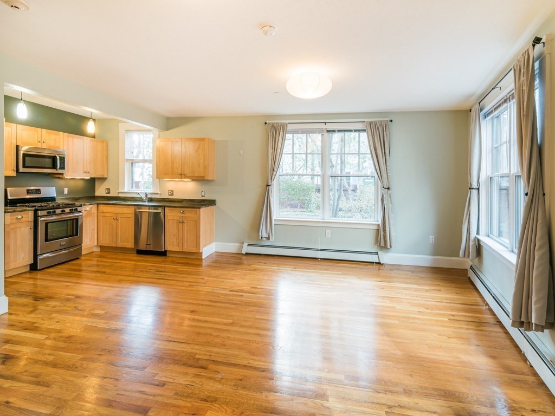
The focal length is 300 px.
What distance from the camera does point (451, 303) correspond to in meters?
3.42

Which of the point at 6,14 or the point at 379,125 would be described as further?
the point at 379,125

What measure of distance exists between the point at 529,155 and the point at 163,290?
12.9ft

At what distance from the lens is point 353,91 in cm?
404

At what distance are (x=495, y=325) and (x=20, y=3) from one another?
15.8 feet

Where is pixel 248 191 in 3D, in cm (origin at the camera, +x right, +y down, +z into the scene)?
(-56, -32, 568)

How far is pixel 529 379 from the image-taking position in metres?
2.07

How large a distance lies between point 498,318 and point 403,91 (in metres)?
2.92

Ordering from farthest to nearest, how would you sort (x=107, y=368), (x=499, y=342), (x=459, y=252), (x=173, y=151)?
1. (x=173, y=151)
2. (x=459, y=252)
3. (x=499, y=342)
4. (x=107, y=368)

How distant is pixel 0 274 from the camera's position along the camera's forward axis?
2.96 meters

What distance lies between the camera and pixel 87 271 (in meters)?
4.45

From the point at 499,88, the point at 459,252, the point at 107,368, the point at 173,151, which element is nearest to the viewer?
the point at 107,368

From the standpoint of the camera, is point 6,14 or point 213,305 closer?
point 6,14

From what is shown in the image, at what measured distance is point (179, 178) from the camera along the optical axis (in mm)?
5590

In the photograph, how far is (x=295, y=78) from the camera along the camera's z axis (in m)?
3.30

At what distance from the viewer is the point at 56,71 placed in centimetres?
342

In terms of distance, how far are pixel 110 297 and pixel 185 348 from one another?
1606 millimetres

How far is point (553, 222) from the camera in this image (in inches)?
82.4

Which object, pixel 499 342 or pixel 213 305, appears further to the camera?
pixel 213 305

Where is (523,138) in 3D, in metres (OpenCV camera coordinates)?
(1.96, -0.56, 2.36)

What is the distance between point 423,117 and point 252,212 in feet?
11.2

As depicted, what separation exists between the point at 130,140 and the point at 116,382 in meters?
5.23

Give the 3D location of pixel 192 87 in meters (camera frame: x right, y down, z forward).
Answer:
(-1.14, -1.62, 3.99)
